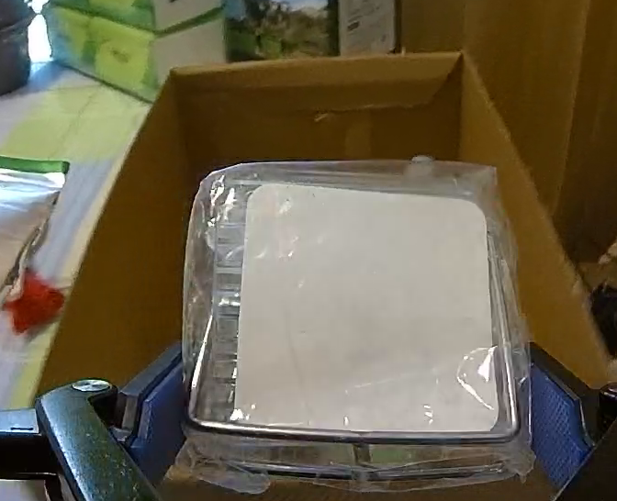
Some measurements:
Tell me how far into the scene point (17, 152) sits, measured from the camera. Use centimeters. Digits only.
65.6
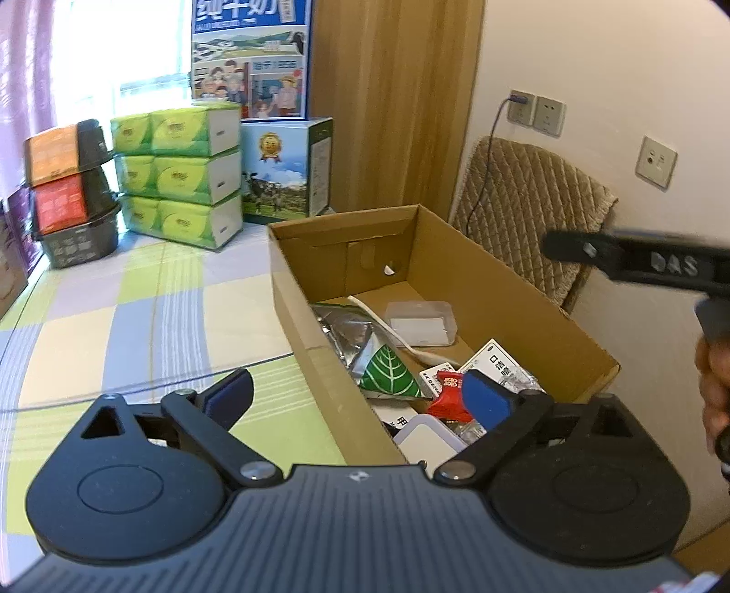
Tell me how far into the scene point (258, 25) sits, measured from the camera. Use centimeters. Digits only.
43.9
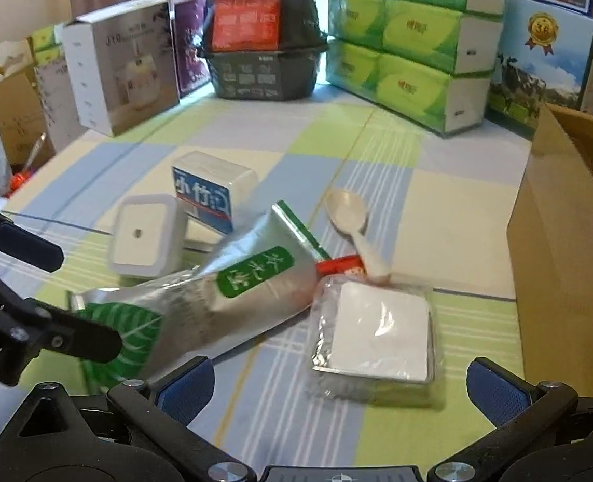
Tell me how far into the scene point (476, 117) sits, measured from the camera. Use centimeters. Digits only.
47.7
